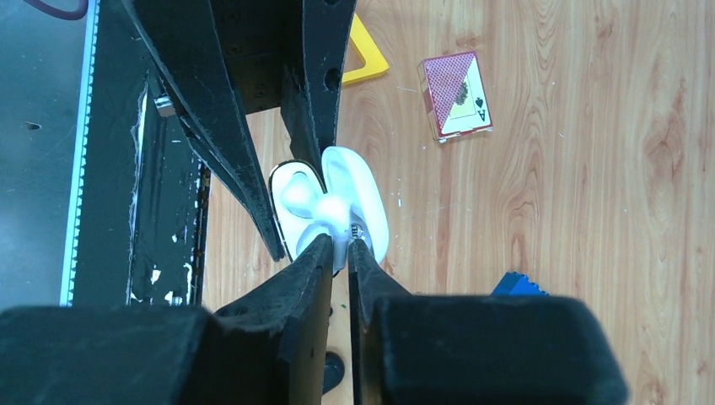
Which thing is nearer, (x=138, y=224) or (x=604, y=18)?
(x=138, y=224)

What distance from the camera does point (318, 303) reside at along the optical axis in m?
0.113

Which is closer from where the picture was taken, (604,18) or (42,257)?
(42,257)

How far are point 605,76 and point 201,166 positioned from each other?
500 millimetres

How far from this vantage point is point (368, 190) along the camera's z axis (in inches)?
5.59

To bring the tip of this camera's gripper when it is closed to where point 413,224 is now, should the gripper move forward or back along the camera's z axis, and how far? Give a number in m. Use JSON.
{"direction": "forward", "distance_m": 0.268}

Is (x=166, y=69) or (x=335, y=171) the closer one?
(x=166, y=69)

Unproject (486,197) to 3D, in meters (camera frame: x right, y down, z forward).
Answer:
(0.157, -0.004, 0.428)

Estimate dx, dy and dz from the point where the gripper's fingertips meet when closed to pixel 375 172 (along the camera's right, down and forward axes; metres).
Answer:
(0.031, -0.050, 0.264)

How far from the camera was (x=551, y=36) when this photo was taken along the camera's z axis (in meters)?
0.442

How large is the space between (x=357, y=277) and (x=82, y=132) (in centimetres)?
40.9

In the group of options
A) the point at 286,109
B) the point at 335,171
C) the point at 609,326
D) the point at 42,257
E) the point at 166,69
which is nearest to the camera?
the point at 166,69

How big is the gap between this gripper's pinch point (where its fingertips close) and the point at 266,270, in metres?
0.271

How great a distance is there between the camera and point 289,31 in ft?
0.439

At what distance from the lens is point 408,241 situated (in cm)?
41.6

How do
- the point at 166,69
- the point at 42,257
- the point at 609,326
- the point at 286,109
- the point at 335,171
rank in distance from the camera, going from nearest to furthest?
the point at 166,69
the point at 335,171
the point at 286,109
the point at 42,257
the point at 609,326

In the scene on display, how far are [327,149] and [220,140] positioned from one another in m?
0.041

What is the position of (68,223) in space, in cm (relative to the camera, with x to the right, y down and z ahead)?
(-29.7, 2.4, 37.4)

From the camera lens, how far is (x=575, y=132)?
44.3 centimetres

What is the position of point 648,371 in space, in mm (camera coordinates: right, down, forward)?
(367, 213, 446)

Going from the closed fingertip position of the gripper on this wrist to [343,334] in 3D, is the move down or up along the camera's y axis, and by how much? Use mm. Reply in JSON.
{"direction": "down", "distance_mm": 132}

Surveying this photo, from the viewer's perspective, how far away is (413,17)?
0.423 metres

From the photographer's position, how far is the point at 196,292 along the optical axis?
39.0 cm

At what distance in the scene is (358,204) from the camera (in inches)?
5.72

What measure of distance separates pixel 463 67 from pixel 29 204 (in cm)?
48.5

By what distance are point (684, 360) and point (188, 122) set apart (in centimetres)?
61.6

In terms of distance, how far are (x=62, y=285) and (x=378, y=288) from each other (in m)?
0.423
